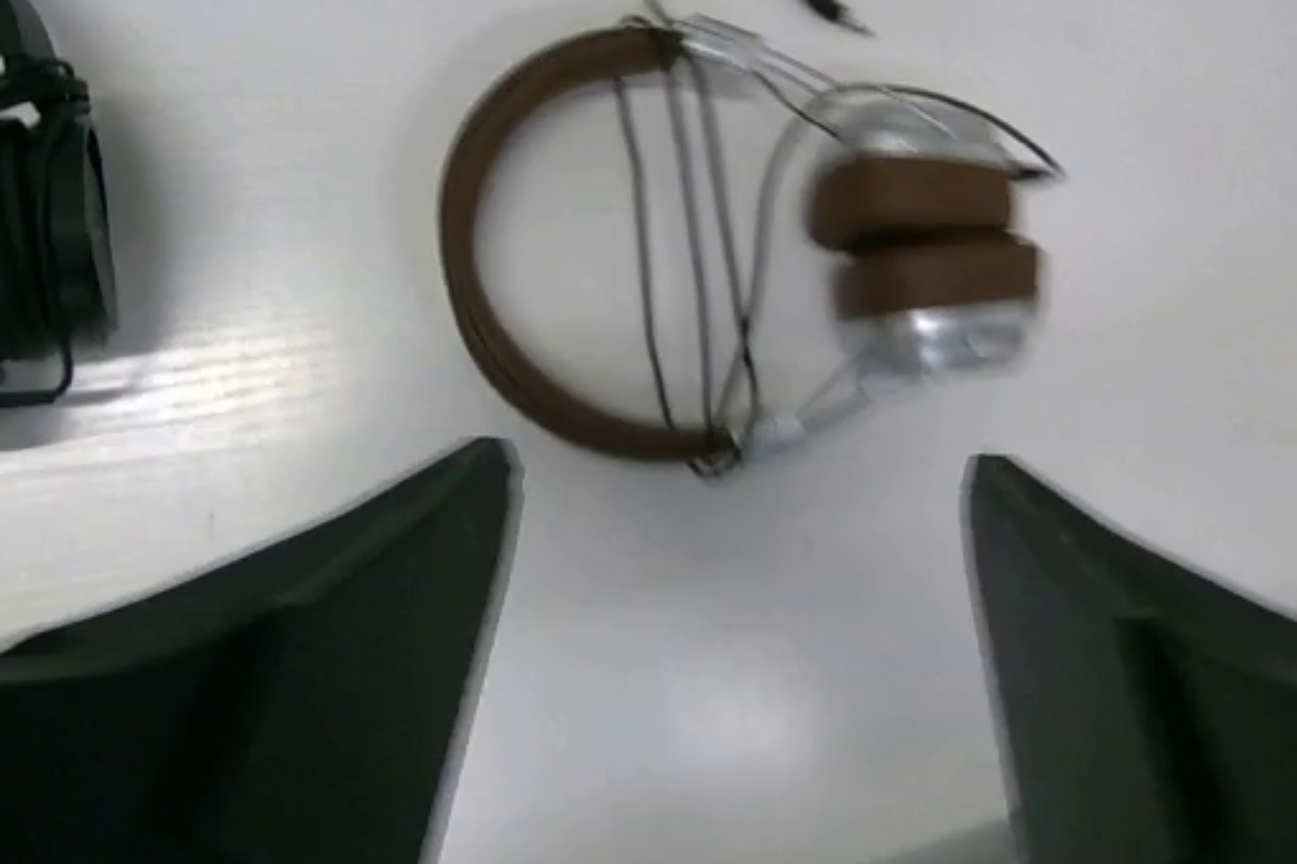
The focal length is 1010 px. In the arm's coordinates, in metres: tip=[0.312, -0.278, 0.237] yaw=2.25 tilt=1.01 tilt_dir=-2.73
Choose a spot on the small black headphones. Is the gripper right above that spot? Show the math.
Small black headphones: pixel (36, 251)
Where the gripper would land: (511, 443)
Error right in the picture ≈ -0.130 m
Error up in the picture ≈ 0.049 m
Picture right, in the arm's axes = (cos(yaw), sin(yaw)) = (cos(2.25), sin(2.25)) = (-0.628, 0.778)
Picture up, in the arm's axes = (-sin(yaw), cos(yaw)) = (-0.778, -0.628)
Move = error right × picture right + error up × picture up = -0.130 × (-0.628, 0.778) + 0.049 × (-0.778, -0.628) = (0.044, -0.132) m
Goal = tip + move = (0.312, -0.278) + (0.044, -0.132) = (0.356, -0.410) m
Distance to move = √(0.044² + (-0.132)²) = 0.139 m
Lined up (within 0.02 m)? 0.139 ≥ 0.02, so no
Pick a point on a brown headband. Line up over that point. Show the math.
Brown headband: pixel (589, 59)
Where the gripper would land: (511, 443)
Error right in the picture ≈ 0.017 m
Error up in the picture ≈ 0.130 m
Picture right, in the arm's axes = (cos(yaw), sin(yaw)) = (cos(2.25), sin(2.25)) = (-0.628, 0.778)
Picture up, in the arm's axes = (-sin(yaw), cos(yaw)) = (-0.778, -0.628)
Move = error right × picture right + error up × picture up = 0.017 × (-0.628, 0.778) + 0.130 × (-0.778, -0.628) = (-0.112, -0.068) m
Goal = tip + move = (0.312, -0.278) + (-0.112, -0.068) = (0.200, -0.346) m
Distance to move = √((-0.112)² + (-0.068)²) = 0.131 m
Lined up already (within 0.02 m)? 0.131 ≥ 0.02, so no
